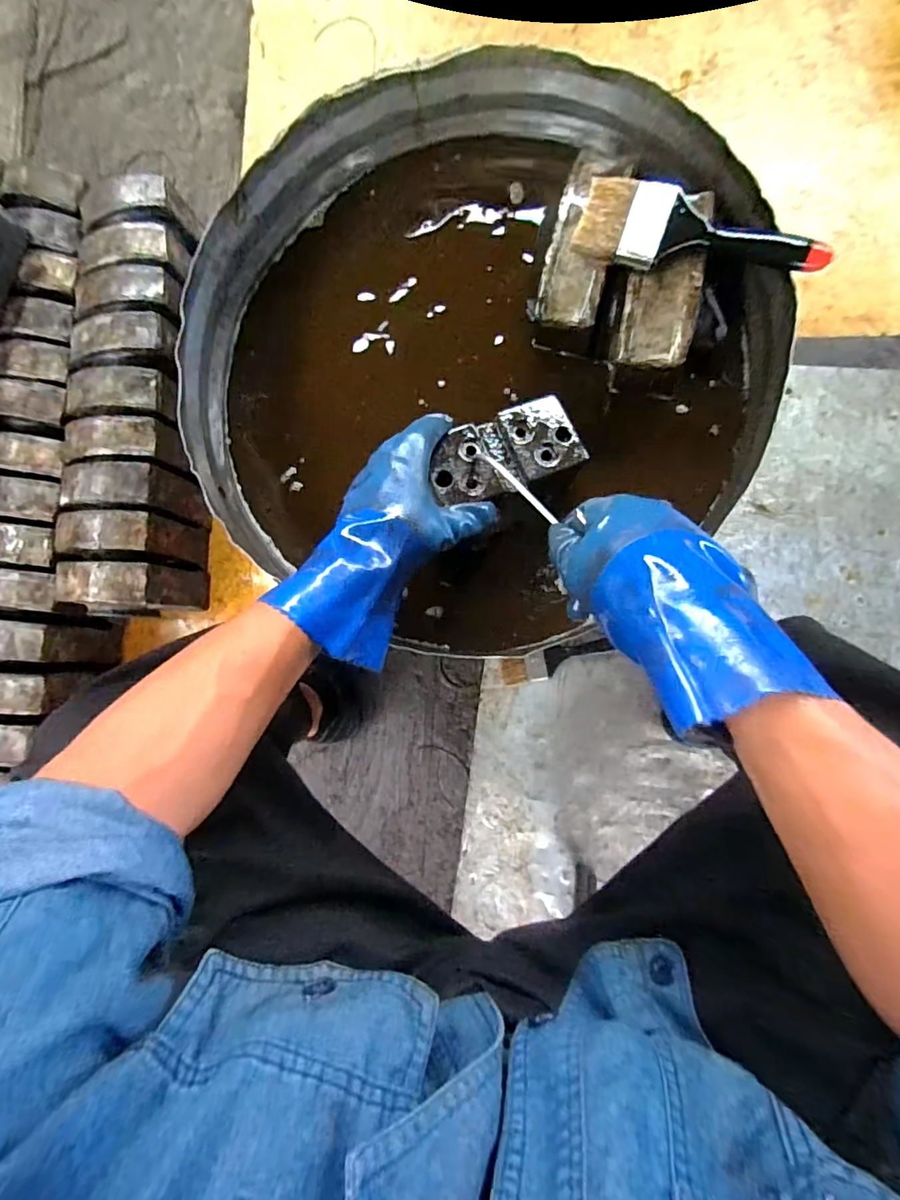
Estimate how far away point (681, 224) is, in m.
0.418
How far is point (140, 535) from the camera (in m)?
0.827
